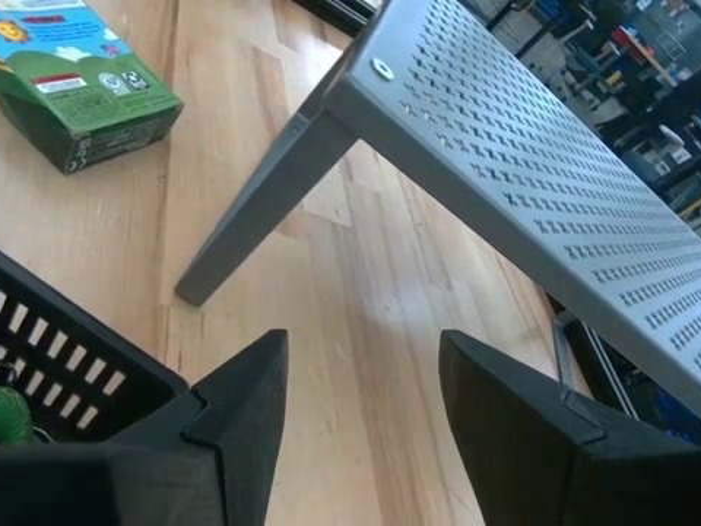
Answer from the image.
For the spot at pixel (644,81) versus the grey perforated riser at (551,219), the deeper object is the spot at pixel (644,81).
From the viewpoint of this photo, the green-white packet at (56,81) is 21.2 cm away.
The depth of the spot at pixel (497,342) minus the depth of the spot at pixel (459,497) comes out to 11.7 cm.
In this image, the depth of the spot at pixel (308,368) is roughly 24.9 cm.
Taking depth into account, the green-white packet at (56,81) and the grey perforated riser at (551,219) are 22.5 cm apart.
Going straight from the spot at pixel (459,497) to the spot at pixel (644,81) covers 398.8 cm.
